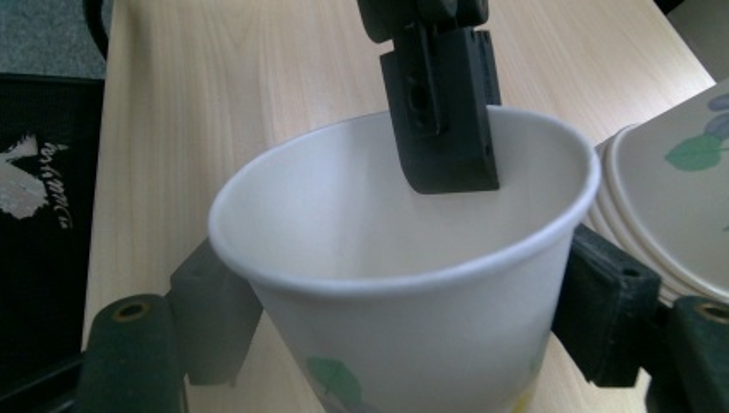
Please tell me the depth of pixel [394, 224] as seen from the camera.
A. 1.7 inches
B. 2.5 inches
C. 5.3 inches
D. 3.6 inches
D
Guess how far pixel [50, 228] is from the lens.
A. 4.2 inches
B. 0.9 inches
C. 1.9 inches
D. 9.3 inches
D
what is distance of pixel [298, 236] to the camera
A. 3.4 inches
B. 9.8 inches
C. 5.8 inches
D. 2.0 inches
A
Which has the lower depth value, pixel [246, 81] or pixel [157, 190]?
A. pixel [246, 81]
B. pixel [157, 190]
B
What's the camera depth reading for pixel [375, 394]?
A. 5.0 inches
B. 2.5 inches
B
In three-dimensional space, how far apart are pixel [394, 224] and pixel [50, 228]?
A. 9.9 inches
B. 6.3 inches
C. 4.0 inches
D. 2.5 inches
A
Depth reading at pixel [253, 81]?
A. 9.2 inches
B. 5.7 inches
A
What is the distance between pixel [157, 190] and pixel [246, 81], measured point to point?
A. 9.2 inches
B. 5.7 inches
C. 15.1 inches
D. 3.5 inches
D
